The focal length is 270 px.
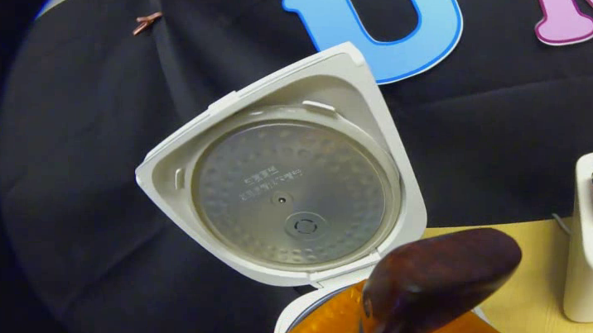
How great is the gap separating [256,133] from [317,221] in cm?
11.4

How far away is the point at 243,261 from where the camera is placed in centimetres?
28.7

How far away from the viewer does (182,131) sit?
0.709 ft

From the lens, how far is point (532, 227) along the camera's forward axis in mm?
328

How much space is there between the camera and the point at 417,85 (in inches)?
15.27

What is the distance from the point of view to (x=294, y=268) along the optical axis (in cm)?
29.0

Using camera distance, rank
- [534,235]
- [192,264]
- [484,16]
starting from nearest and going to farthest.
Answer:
[484,16] < [534,235] < [192,264]

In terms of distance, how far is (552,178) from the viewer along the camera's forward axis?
1.058ft

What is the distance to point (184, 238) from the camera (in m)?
0.851

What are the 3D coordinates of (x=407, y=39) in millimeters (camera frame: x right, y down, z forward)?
(161, -236, 352)

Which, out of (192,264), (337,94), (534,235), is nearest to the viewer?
(337,94)

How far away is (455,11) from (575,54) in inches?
8.67

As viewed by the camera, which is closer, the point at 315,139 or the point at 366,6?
the point at 315,139

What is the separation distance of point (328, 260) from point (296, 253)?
0.037m

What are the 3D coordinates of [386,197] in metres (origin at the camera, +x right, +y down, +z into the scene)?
(0.083, 0.034, 0.234)

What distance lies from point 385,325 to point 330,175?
0.174 meters

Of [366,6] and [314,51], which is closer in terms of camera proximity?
[366,6]

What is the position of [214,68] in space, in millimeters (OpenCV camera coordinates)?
(-203, -237, 540)

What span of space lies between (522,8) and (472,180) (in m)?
0.376

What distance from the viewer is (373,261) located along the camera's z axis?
26.3 cm

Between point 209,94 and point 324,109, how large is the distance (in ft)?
1.498

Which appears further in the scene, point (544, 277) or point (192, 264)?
point (192, 264)

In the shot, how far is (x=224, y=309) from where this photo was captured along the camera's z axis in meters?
0.869
